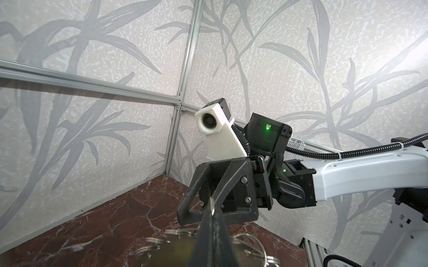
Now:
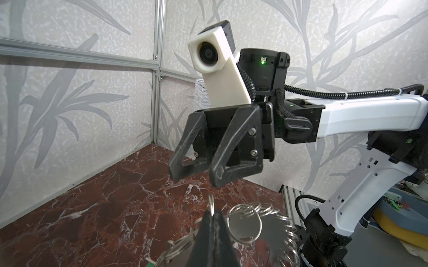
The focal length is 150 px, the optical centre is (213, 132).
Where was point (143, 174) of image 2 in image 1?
[152, 207]
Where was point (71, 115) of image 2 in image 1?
[96, 140]
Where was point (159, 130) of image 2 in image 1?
[173, 161]
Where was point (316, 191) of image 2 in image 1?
[345, 251]
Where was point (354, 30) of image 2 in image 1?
[374, 82]
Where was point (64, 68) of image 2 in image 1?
[101, 99]
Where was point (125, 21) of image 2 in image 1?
[159, 63]
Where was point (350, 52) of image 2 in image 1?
[372, 101]
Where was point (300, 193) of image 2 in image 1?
[326, 251]
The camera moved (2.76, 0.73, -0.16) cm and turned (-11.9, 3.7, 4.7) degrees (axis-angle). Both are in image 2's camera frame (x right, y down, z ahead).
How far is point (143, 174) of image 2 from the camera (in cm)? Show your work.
In image 1: (152, 207)
Lens distortion: small, but non-square pixels can throw off triangulation
Depth ≈ 60.6 cm
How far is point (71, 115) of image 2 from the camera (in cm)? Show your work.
In image 1: (96, 140)
Lens distortion: small
With the camera's turn undone = (96, 140) rotated by (11.9, -3.7, -4.7) degrees = (79, 119)
Disparity in x = 79 - 71 = 8 px, too small to triangulate
Depth ≈ 47.2 cm
